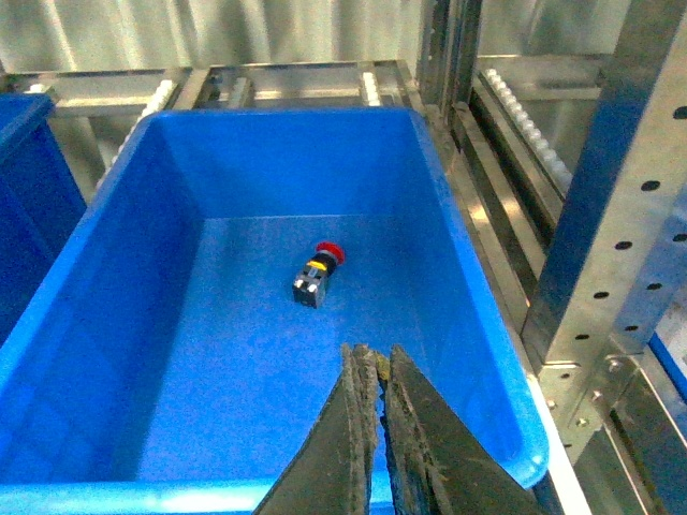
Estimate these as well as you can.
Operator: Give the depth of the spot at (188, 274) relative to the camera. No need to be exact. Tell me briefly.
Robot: That's 22in.
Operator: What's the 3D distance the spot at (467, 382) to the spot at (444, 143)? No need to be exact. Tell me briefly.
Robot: About 24in apart.
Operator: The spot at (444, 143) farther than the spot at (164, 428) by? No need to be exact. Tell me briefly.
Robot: 17in farther.
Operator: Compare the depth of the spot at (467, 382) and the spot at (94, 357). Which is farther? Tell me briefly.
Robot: the spot at (94, 357)
